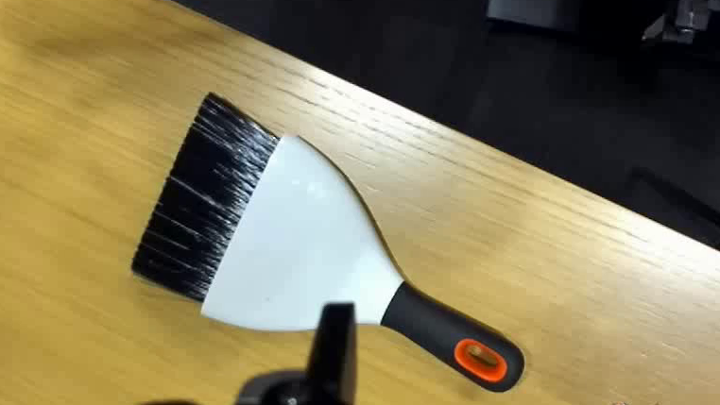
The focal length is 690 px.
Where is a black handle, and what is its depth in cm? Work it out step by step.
Location: (466, 345)
Edge pixels: (390, 300), (519, 377)
Span in the image = sqrt((519 - 390)**2 + (377 - 300)**2) = 150 px
Physical span ~ 10.1 cm
Distance from the camera = focal length * physical span / span in the image = 690 * 10.1 / 150 = 46.5 cm
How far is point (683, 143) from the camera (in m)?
1.242
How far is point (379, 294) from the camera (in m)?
0.481
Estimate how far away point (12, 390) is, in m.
0.552
